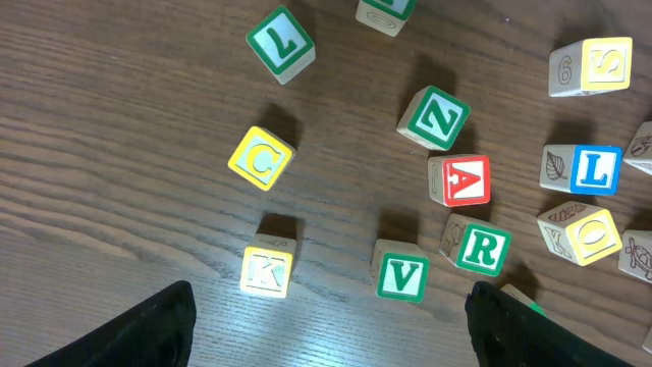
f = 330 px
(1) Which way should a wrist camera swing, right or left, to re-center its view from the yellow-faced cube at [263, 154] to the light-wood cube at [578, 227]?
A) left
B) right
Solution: B
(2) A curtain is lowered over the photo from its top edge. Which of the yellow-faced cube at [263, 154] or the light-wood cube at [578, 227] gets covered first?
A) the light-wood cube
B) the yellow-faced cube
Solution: B
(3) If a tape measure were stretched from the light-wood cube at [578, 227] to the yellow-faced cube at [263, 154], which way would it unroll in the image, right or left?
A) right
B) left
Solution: B
